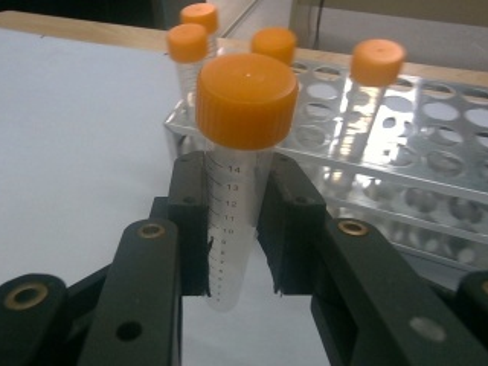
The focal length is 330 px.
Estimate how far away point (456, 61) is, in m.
1.632
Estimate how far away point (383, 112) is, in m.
0.202
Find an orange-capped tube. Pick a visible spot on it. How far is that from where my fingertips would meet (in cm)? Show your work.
Where the fingertips would meet: pixel (234, 202), depth: about 11.2 cm
Orange-capped tube: pixel (272, 40), depth: about 14.9 cm
Ahead = object depth - fingertip depth = 14.9 - 11.2 = 3.7 cm
Right of the fingertips: about 2.0 cm
Down from the fingertips: about -7.1 cm
Distance = sqrt(ahead^2 + right^2 + down^2) = sqrt(3.7^2 + 2.0^2 + (-7.1)^2) = 8.3 cm
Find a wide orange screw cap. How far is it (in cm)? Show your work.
Location: (188, 34)
Edge pixels: (166, 44), (206, 44)
Size in pixels = 206 - 166 = 40 px
Actual size: about 2.0 cm
Depth = focal length * actual size / size in pixels = 330 * 2.0 / 40 = 16.5 cm
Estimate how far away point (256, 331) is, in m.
0.189
